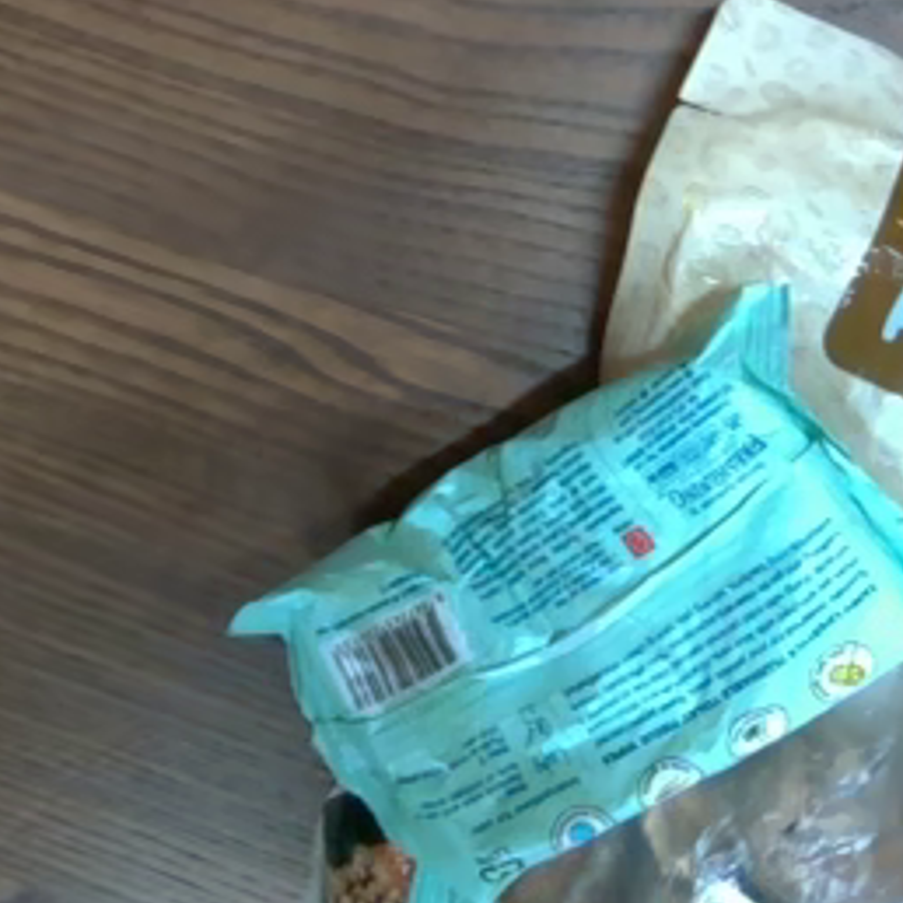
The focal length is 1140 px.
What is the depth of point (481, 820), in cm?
22.4
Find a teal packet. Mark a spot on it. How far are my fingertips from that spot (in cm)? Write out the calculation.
Where the fingertips would meet: at (366, 882), depth ≈ 9.5 cm
Teal packet: at (659, 579), depth ≈ 21.4 cm
Ahead = object depth − fingertip depth = 21.4 − 9.5 = 11.9 cm
Right of the fingertips ≈ 5.4 cm
Down from the fingertips ≈ -1.5 cm
Distance = √(ahead² + right² + down²) = √(11.9² + 5.4² + (-1.5)²) = 13.2 cm
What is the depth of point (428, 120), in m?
0.250
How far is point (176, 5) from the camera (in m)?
0.252
